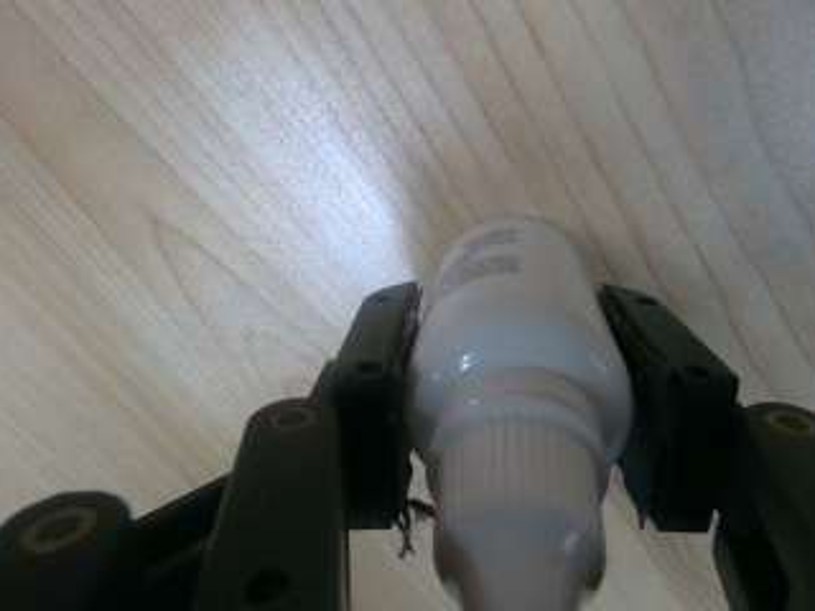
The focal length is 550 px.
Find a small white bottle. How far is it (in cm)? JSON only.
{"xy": [518, 378], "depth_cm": 7.1}
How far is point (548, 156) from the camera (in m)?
0.106
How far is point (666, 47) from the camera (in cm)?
9.7
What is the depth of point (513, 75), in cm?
10.1
